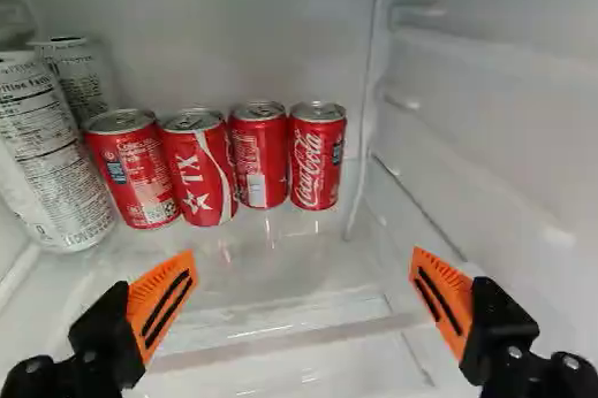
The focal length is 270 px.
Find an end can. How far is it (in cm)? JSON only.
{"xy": [319, 157], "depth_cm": 26.1}
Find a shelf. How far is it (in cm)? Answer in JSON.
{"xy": [258, 311], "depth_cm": 39.1}
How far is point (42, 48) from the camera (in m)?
0.232
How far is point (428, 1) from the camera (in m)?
0.257
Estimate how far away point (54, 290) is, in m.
0.255
